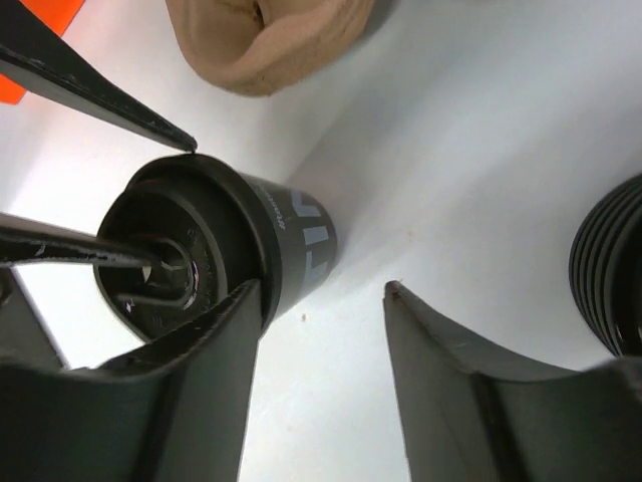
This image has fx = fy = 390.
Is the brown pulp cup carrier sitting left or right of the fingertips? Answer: left
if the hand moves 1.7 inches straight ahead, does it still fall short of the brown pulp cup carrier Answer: Yes.
